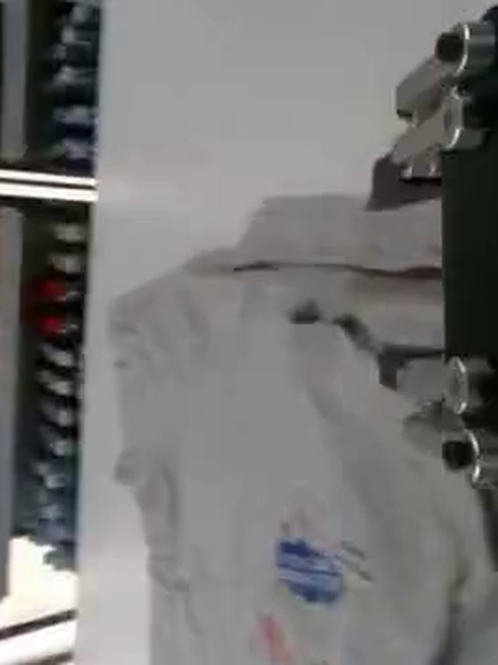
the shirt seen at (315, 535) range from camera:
37.0 cm.
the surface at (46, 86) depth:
140.9 cm.
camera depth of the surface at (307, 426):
37.2 cm.
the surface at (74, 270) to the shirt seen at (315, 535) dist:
113.5 cm.
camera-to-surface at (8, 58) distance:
122.8 cm.
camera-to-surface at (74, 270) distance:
138.9 cm.
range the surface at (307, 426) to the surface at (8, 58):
117.6 cm.
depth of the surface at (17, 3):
120.1 cm.
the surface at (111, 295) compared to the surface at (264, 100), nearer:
The surface at (264, 100).
